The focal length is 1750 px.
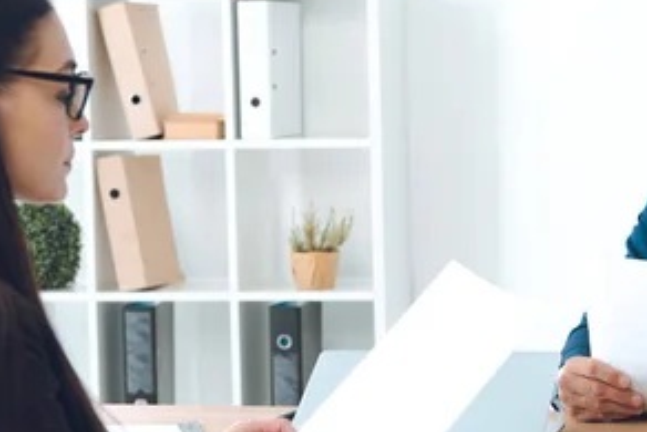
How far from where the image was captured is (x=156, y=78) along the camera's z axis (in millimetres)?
4569

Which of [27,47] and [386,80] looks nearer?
[27,47]

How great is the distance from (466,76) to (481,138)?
0.17 metres

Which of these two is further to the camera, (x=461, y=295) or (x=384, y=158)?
(x=384, y=158)

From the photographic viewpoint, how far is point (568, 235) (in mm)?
4523

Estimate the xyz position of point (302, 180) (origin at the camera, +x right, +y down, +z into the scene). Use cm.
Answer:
(-6, -9, 472)

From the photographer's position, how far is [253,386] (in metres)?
4.63

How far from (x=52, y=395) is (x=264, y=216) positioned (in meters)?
3.27

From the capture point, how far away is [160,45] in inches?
181

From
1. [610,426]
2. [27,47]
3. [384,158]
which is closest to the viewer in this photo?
[27,47]

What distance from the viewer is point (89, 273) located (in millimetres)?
4620

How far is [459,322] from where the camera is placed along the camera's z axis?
1.80 metres

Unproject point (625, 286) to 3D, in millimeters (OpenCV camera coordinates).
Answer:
(375, 88, 2159)

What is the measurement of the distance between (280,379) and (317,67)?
0.84 m

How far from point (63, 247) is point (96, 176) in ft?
0.73

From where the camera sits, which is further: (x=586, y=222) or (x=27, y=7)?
(x=586, y=222)

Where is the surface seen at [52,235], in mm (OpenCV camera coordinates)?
(-708, 52, 4640)

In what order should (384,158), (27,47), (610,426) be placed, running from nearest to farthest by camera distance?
(27,47) < (610,426) < (384,158)

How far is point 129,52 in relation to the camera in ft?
14.7

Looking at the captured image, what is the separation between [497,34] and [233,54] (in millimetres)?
678

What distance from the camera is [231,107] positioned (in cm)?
448

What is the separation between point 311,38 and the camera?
4.67 m

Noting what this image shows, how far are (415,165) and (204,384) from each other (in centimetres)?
86
